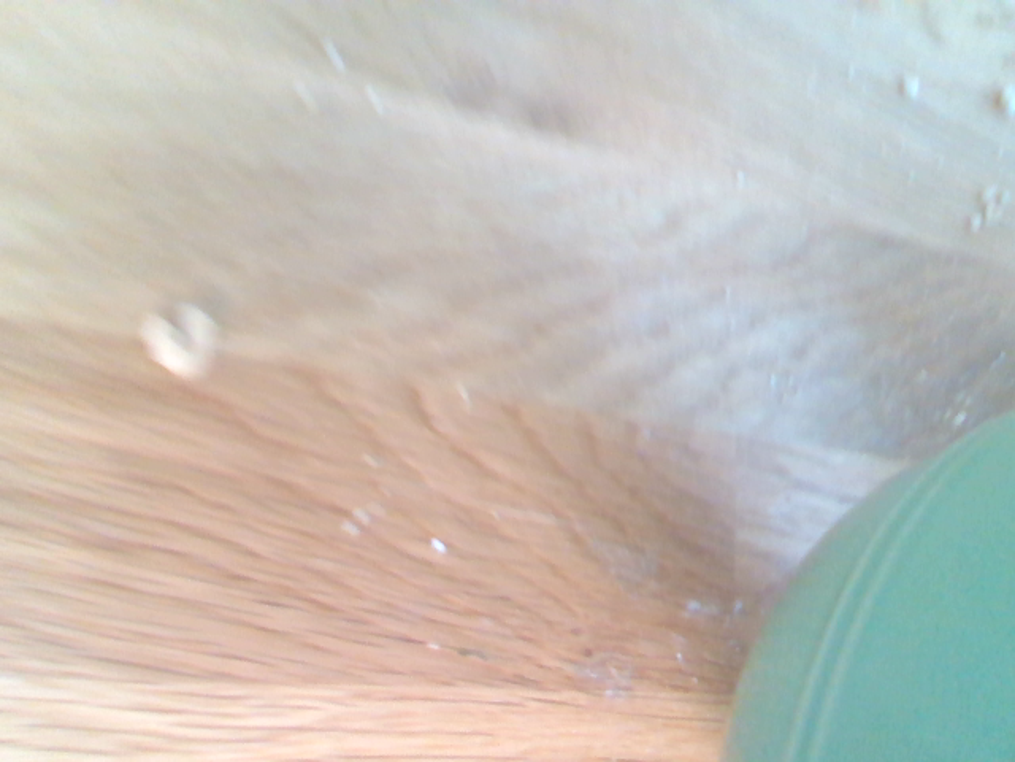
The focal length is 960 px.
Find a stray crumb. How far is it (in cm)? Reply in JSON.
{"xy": [181, 342], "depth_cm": 14.7}
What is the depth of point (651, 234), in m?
0.184
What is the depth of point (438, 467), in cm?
16.2
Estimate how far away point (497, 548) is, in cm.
16.5
